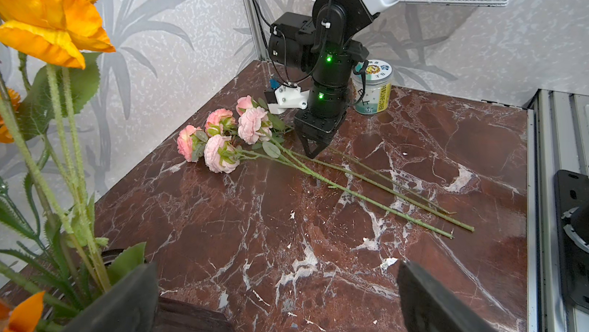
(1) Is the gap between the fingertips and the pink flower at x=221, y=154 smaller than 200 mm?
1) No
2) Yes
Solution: 1
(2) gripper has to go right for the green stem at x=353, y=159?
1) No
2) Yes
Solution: 2
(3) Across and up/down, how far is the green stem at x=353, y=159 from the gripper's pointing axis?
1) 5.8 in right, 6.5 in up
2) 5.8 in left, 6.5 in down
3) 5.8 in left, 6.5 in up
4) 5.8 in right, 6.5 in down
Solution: 4
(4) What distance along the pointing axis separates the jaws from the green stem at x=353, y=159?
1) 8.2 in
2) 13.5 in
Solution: 2
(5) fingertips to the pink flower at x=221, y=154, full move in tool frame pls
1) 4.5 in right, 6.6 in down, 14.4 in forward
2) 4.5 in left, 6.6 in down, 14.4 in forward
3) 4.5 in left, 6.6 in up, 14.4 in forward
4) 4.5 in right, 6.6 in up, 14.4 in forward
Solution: 2
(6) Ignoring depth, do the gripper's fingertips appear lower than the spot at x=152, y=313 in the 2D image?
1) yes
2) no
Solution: 2
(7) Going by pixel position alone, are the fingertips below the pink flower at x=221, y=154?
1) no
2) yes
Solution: 2
